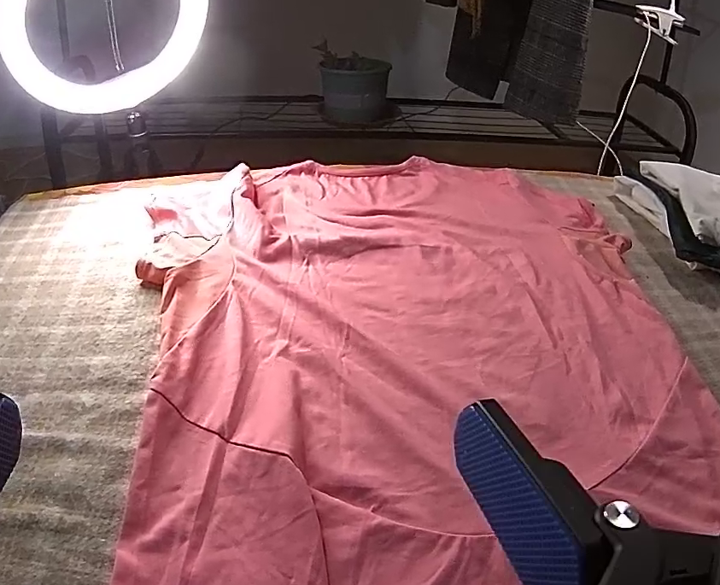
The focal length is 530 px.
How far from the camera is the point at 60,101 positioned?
445 millimetres

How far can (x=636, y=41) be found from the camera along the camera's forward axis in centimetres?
141.1

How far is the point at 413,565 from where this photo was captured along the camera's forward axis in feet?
0.86

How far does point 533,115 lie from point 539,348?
642 millimetres

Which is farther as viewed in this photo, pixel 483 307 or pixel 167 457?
pixel 483 307

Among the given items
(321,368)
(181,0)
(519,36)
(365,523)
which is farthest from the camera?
(519,36)

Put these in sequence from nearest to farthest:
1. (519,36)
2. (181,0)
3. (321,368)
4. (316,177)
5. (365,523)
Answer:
1. (365,523)
2. (321,368)
3. (181,0)
4. (316,177)
5. (519,36)

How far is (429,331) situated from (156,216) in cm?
31.4

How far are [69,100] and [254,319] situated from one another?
30.7 cm

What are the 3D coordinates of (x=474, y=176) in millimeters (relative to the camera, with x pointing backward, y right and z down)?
(-651, 151, -144)

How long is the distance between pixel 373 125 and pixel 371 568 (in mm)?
873

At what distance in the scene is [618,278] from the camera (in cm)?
49.6

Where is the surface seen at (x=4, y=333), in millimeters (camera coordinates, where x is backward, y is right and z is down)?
(-380, -307, 41)

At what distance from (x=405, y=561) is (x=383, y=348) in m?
0.17

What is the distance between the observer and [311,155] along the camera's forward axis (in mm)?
978

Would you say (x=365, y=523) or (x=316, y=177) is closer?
(x=365, y=523)

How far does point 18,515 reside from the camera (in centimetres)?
25.4

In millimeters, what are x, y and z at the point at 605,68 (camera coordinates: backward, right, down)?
(-1520, 873, -712)

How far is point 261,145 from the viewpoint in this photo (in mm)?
1009

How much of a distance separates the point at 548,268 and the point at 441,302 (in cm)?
13.5

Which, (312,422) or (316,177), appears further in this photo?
(316,177)

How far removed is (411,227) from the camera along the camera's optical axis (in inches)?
21.34

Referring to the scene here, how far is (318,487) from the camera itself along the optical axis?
299mm
